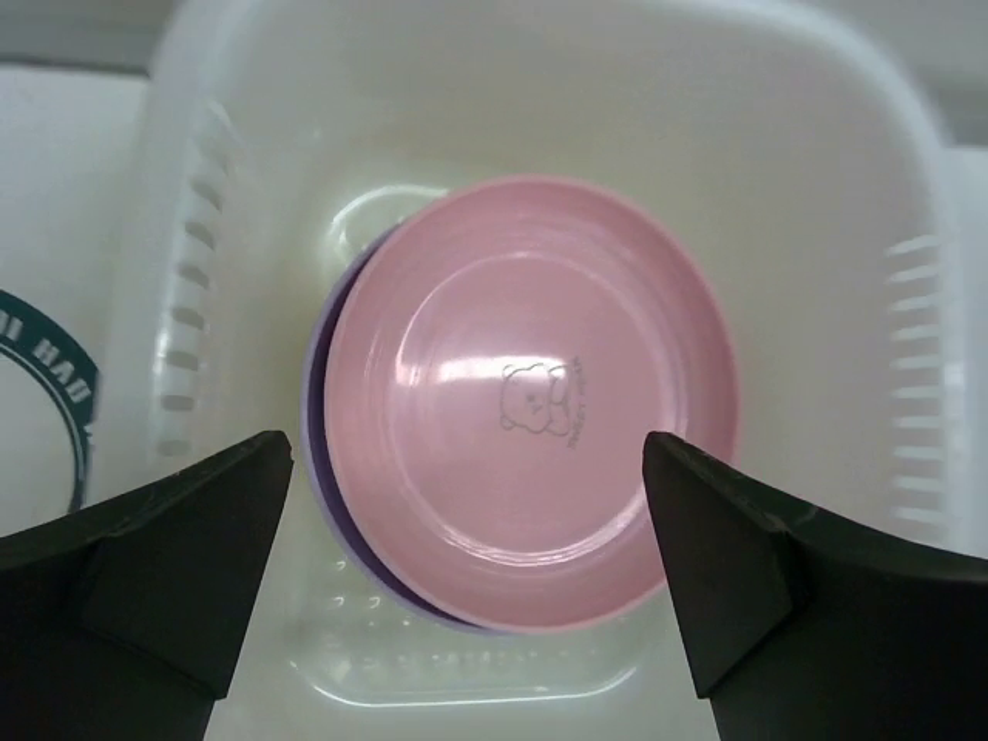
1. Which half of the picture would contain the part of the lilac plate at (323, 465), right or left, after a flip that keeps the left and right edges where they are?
left
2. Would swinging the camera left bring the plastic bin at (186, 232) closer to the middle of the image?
yes
